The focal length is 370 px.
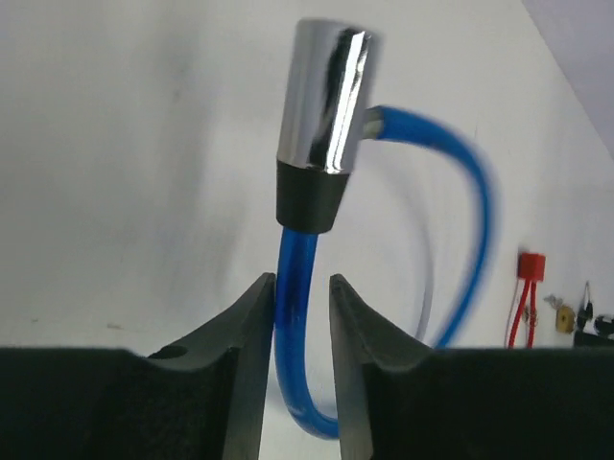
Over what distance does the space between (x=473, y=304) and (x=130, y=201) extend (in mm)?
303

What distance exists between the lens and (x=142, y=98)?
0.534ft

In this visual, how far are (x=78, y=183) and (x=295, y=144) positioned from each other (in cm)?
10.0

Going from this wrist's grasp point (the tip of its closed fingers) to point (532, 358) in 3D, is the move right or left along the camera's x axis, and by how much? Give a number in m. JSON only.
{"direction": "right", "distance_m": 0.024}

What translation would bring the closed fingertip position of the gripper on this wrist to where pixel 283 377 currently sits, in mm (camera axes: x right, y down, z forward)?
(-6, 35, -9)

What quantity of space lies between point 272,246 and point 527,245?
0.340 meters

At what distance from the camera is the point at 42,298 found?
141mm

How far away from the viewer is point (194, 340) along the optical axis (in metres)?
0.083

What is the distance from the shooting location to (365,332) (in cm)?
8.9

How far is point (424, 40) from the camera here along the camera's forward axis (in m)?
0.293

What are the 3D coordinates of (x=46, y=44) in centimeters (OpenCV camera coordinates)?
(-10.1, -7.3, 14.1)

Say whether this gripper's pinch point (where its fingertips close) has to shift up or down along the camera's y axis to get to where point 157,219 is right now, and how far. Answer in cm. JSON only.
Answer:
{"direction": "up", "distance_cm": 2.6}

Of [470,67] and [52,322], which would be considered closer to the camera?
[52,322]

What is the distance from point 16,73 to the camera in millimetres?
136

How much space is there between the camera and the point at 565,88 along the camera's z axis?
0.489 meters

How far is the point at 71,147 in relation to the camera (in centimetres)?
14.6

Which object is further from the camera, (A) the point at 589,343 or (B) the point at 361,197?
(A) the point at 589,343

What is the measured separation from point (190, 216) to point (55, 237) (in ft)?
0.180

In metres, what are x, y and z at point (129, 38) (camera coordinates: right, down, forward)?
(-0.078, -0.085, 0.159)

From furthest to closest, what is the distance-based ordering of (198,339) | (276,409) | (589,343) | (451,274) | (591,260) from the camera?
(591,260)
(589,343)
(451,274)
(276,409)
(198,339)

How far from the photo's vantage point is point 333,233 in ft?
0.765

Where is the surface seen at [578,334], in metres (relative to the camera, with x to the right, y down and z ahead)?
(0.387, 0.143, 0.531)

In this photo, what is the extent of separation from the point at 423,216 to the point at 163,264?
201 millimetres

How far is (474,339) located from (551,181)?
0.826ft

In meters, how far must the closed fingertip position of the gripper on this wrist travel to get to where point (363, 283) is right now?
0.110

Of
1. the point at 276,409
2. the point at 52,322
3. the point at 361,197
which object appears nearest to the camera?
the point at 52,322

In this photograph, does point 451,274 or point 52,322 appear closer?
point 52,322
